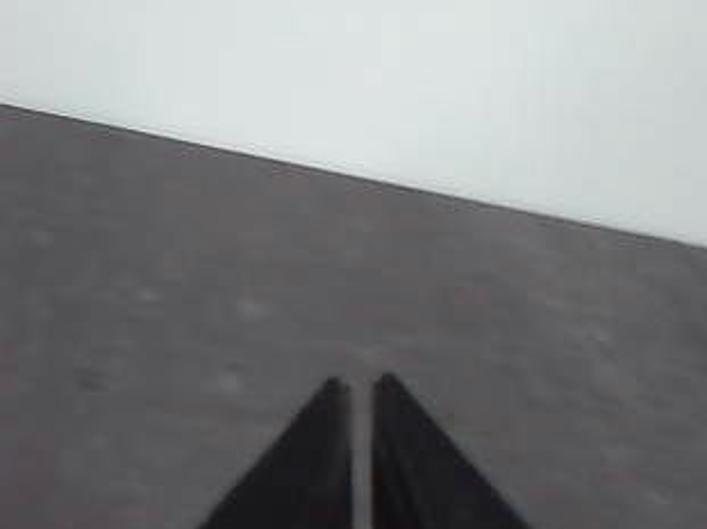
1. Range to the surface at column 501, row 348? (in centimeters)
71.2 centimeters
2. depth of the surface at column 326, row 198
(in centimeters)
80.4 centimeters
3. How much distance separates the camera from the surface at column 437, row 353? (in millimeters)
683 millimeters
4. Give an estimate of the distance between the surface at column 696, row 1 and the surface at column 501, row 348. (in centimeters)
33.8 centimeters
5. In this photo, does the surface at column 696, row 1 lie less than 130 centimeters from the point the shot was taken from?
yep
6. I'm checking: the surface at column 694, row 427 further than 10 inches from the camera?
yep
